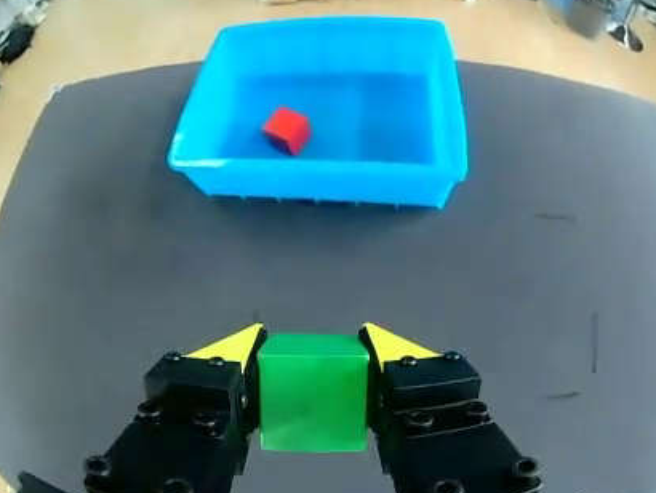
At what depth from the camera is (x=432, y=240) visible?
271 millimetres

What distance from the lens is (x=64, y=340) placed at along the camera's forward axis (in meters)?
0.282

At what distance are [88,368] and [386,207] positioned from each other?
1.113 ft

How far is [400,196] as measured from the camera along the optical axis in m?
0.262

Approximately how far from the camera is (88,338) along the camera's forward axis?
28.1 centimetres

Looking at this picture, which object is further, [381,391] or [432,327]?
[432,327]

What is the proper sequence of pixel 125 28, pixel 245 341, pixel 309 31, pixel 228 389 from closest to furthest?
pixel 228 389
pixel 245 341
pixel 309 31
pixel 125 28

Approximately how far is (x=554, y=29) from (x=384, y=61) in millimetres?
1657

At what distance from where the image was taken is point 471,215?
0.894ft

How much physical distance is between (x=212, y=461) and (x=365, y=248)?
230 millimetres

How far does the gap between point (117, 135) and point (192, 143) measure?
0.185 m

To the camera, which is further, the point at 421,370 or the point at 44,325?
the point at 44,325

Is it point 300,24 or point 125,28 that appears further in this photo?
point 125,28

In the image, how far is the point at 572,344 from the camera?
0.228 m

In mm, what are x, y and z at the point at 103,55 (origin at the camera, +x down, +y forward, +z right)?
(-1149, 1517, -1417)

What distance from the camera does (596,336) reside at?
0.737ft

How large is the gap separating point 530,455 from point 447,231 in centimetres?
21.4

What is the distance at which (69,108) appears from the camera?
0.392 metres

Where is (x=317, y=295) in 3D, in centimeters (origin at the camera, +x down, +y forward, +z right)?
(4.0, 27.2, -0.8)

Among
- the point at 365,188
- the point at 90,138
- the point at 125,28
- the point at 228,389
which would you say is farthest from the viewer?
the point at 125,28

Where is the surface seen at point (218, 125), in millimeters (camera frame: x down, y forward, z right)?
(-117, 306, -108)

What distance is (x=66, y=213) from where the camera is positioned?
0.328m

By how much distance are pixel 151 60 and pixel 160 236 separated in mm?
1648
